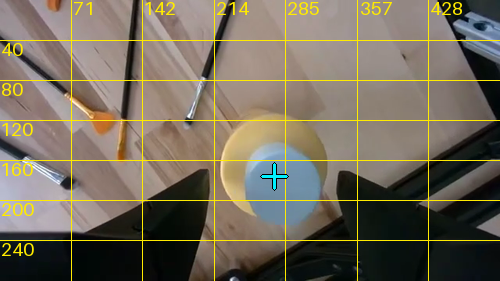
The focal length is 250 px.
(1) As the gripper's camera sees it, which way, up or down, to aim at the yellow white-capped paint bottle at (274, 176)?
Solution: up
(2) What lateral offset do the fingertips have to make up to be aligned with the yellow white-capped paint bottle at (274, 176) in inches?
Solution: 0.1 to the left
